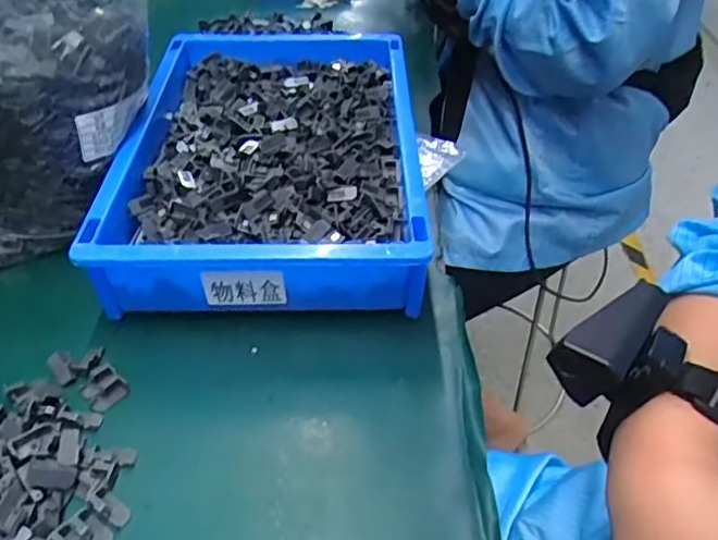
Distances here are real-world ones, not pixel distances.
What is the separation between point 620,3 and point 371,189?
29.4cm

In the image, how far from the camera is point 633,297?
0.312 meters

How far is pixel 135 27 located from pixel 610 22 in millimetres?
393

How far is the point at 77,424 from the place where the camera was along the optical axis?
0.345 m

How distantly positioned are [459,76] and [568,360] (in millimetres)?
507

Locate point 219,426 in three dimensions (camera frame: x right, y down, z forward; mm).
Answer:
(-80, 89, 358)

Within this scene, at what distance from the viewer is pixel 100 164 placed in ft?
1.373

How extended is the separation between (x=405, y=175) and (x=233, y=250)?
135 millimetres

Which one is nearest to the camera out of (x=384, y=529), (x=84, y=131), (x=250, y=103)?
(x=384, y=529)

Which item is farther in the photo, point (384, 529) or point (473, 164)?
point (473, 164)

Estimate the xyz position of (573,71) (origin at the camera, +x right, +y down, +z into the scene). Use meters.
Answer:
(0.204, -0.189, 0.593)

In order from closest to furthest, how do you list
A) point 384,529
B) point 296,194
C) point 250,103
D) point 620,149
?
point 384,529 → point 296,194 → point 250,103 → point 620,149

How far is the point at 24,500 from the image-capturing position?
12.11 inches

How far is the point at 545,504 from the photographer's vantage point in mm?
437

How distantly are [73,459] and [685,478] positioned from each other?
29.0 cm

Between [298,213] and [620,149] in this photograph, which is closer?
[298,213]

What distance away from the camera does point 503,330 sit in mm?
1320

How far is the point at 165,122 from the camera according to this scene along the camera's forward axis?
0.516m

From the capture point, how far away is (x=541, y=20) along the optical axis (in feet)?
1.913

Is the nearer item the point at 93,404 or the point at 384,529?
the point at 384,529

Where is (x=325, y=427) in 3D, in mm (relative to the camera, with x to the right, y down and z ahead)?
(-19, 88, 351)

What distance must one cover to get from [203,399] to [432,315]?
156mm

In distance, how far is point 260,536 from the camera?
309 millimetres
